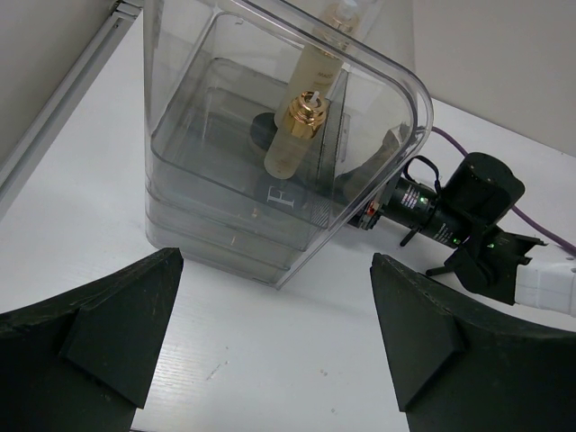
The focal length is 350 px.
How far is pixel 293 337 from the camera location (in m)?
0.418

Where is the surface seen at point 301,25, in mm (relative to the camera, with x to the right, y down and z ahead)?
(7, -97, 176)

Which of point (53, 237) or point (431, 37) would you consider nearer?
point (53, 237)

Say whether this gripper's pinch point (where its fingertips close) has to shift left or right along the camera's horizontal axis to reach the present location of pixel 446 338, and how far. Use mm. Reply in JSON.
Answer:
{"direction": "right", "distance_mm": 42}

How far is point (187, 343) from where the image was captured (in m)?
0.378

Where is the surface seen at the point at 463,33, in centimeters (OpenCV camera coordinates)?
(33.5, -35.5, 66.9)

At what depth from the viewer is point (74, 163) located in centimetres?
43.2

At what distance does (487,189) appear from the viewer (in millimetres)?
370

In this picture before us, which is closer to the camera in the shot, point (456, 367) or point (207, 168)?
point (456, 367)

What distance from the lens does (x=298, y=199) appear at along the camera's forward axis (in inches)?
12.29

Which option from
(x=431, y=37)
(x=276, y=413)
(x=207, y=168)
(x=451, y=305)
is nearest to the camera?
(x=451, y=305)

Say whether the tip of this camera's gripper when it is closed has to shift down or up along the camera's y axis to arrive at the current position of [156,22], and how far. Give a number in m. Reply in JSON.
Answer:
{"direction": "up", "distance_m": 0.124}

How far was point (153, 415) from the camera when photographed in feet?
1.105

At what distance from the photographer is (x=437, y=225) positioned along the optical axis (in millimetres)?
425

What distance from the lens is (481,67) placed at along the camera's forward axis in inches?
28.39

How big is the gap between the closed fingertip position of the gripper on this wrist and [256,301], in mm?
289

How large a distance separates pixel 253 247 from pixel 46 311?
0.950 feet

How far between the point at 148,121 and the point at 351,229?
348mm

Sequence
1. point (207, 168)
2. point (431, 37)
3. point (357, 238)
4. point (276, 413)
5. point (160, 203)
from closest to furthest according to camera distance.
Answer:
point (207, 168) → point (160, 203) → point (276, 413) → point (357, 238) → point (431, 37)

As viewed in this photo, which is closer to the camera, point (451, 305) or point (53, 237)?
point (451, 305)

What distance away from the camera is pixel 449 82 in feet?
2.492

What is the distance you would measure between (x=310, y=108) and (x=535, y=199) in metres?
0.625

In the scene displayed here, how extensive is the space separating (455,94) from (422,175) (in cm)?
27.9

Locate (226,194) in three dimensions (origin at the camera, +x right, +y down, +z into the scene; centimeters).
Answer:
(-5.3, -2.1, 30.7)

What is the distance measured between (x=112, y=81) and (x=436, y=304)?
563 mm

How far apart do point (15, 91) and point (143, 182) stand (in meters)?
0.197

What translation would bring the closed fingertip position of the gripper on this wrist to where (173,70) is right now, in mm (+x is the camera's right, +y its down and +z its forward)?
(-68, -113, 77)
